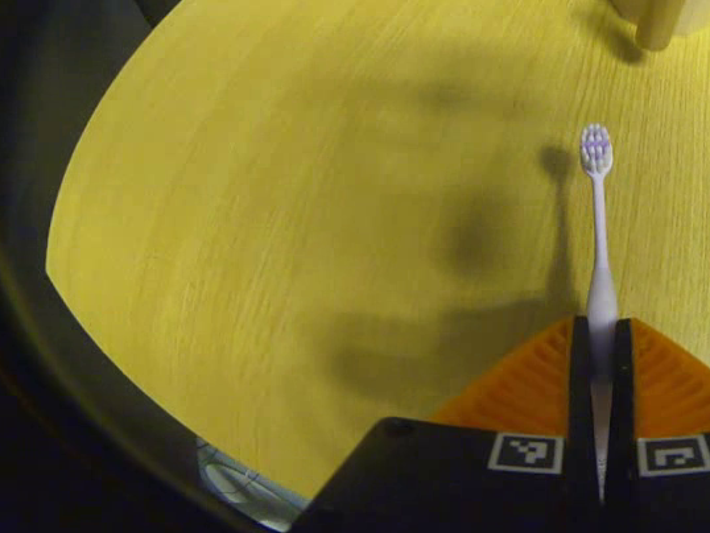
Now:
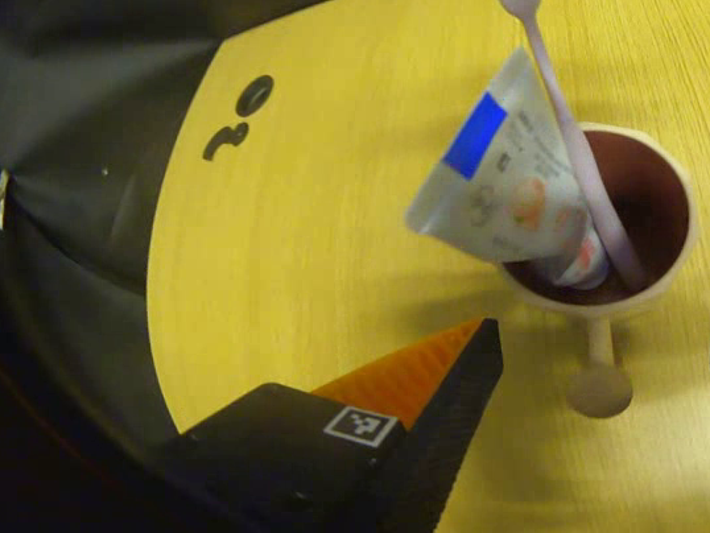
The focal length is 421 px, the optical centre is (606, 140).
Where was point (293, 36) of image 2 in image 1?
out of view
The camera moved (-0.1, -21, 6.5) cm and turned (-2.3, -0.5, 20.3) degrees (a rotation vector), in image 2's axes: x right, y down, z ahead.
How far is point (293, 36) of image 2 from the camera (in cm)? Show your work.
In image 1: out of view, so can't triangulate
Depth ≈ 35.9 cm
